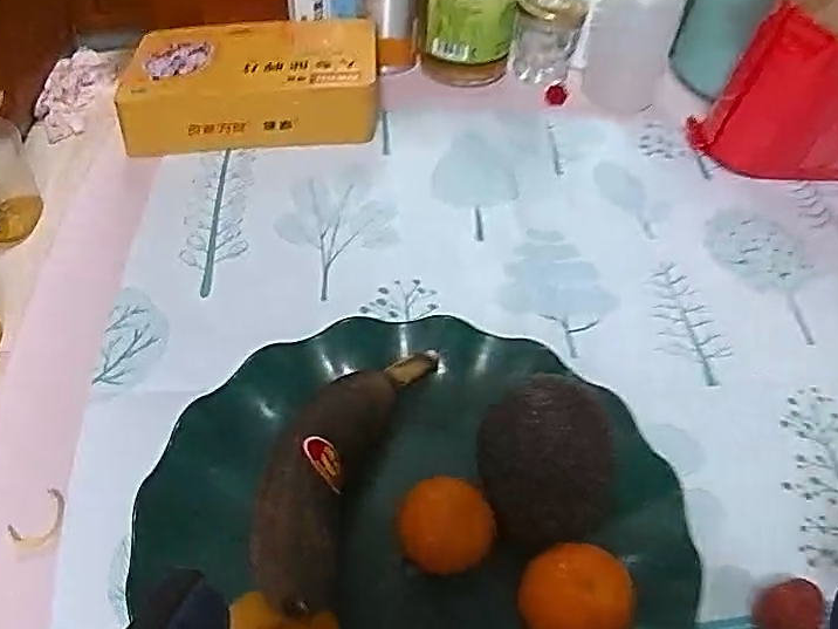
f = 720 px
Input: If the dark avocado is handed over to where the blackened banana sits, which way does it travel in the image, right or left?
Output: left
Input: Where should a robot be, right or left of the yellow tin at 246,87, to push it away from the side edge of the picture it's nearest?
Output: left
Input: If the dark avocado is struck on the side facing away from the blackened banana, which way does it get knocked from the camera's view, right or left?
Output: left
